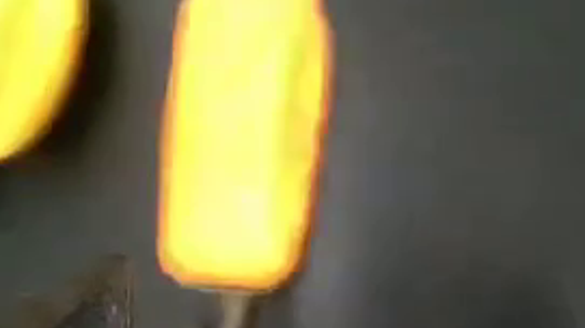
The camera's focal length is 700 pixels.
Depth to the carrot at (x=247, y=80), please.
1. 164.3 cm 2. 19.1 cm 3. 80.1 cm 4. 39.1 cm
Answer:
2
What's the depth of the surface at (x=355, y=106) in this frame?
1. 33.8 cm 2. 52.1 cm 3. 21.9 cm
Answer:
3
Range to the surface at (x=368, y=7)?
1. 11.2 cm 2. 44.9 cm 3. 89.6 cm 4. 22.4 cm
Answer:
4
What is the range offset of the surface at (x=102, y=162) behind the surface at (x=288, y=223)?
1. 2.5 cm 2. 3.5 cm
Answer:
2
Check whether the distance from the camera to the surface at (x=411, y=277) is below 8.8 cm.
1. Yes 2. No
Answer:
2
what's the real distance the surface at (x=288, y=223) to the surface at (x=355, y=106)
1. 2.9 cm 2. 8.3 cm 3. 4.9 cm
Answer:
3
How far does the camera sit from the surface at (x=348, y=80)?
1. 22.1 cm 2. 59.6 cm 3. 36.3 cm
Answer:
1
